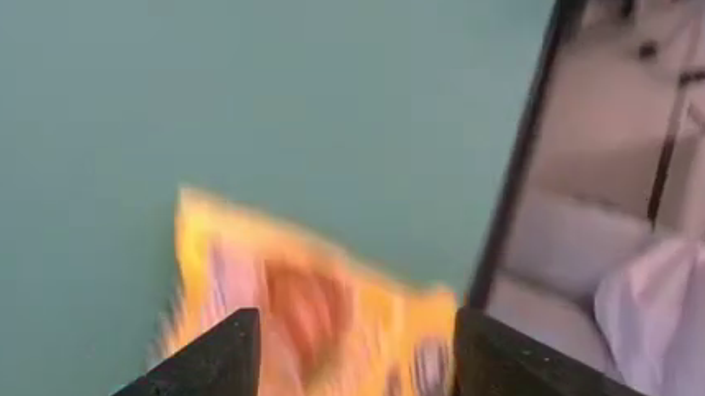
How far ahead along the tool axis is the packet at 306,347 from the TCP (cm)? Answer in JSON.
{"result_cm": 5.6}
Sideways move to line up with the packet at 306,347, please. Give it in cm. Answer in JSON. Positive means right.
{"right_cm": -1.2}
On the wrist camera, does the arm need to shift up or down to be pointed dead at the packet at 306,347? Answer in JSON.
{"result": "down"}
